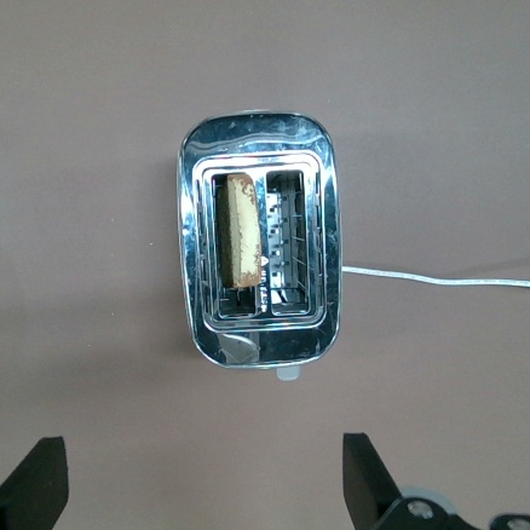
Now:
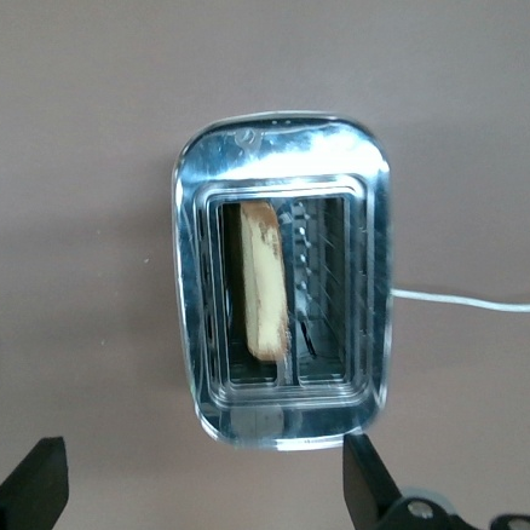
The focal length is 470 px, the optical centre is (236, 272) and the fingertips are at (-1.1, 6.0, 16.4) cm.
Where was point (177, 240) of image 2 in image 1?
[180, 201]
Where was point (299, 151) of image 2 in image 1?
[270, 137]
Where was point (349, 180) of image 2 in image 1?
[306, 158]
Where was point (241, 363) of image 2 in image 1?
[228, 301]
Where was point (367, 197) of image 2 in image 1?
[320, 170]
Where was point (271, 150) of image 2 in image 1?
[249, 136]
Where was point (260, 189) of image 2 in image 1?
[242, 164]
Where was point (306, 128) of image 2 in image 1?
[274, 120]
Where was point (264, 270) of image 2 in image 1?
[244, 212]
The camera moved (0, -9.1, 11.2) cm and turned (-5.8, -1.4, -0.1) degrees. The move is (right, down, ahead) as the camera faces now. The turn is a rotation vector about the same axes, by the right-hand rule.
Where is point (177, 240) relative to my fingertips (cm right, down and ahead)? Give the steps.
Same point in image 1: (180, 201)
Lens distortion: small
Without the rotation = (180, 201) rotated by (5.8, 1.4, 0.1) degrees = (191, 152)
Shift in y = 152 - 240 = -88 px
Pixels from centre = 152 - 272 = -120 px
Depth = (focal length * move down - pixels from centre * move ahead) / shift = (470 * (-9.1) - (-120) * 11.2) / (-88) = (-4277 - (-1344)) / (-88) = -2933 / (-88) = 33.3 cm
Right of the camera = (x - centre x) * depth / focal length = (177 - 236) * 33.3 / 470 = -4.2 cm
Down from the camera = (y - centre y) * depth / focal length = (240 - 272) * 33.3 / 470 = -2.3 cm
From the fingertips = (right, down, depth) - fingertips = (-4.2, -2.3, 33.3) - (-1.1, 6.0, 16.4) = (-3.1, -8.3, 16.9) cm
Between the fingers? no
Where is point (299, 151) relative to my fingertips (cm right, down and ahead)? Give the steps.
Same point in image 1: (270, 137)
Lens distortion: small
Without the rotation = (270, 137) rotated by (5.8, 1.4, 0.1) degrees = (283, 83)
Shift in y = 83 - 151 = -68 px
Pixels from centre = 83 - 272 = -189 px
Depth = (focal length * move down - pixels from centre * move ahead) / shift = (470 * (-9.1) - (-189) * 11.2) / (-68) = (-4277 - (-2116.8)) / (-68) = -2160.2 / (-68) = 31.8 cm
Right of the camera = (x - centre x) * depth / focal length = (299 - 236) * 31.8 / 470 = 4.3 cm
Down from the camera = (y - centre y) * depth / focal length = (151 - 272) * 31.8 / 470 = -8.2 cm
From the fingertips = (right, down, depth) - fingertips = (4.3, -8.2, 31.8) - (-1.1, 6.0, 16.4) = (5.4, -14.2, 15.4) cm
Between the fingers? no
